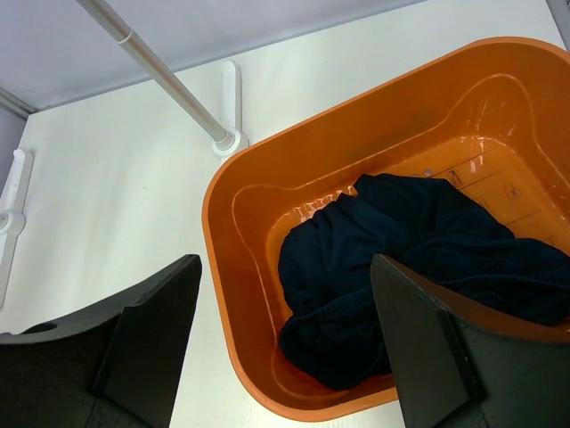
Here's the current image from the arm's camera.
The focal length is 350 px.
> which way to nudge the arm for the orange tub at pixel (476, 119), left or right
right
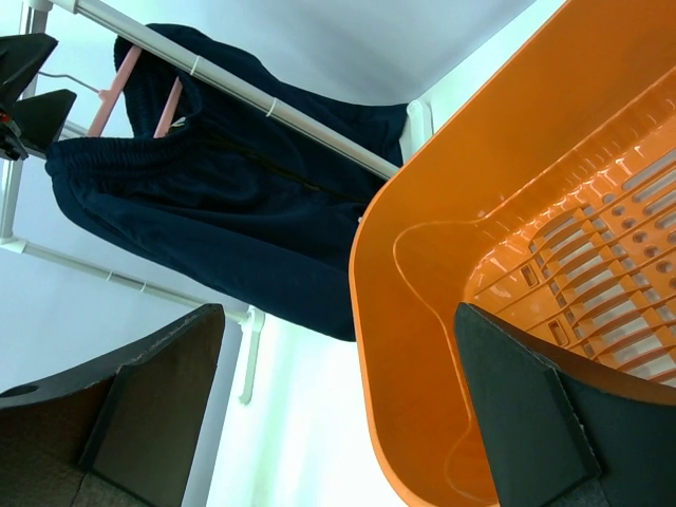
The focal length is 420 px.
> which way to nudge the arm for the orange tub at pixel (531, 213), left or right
right
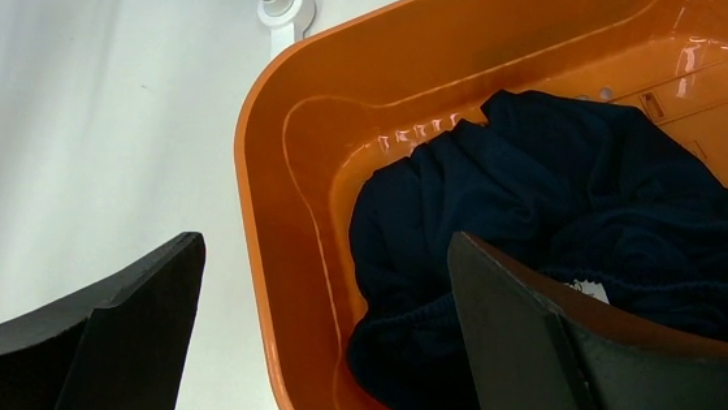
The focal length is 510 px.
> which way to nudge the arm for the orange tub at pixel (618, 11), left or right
right
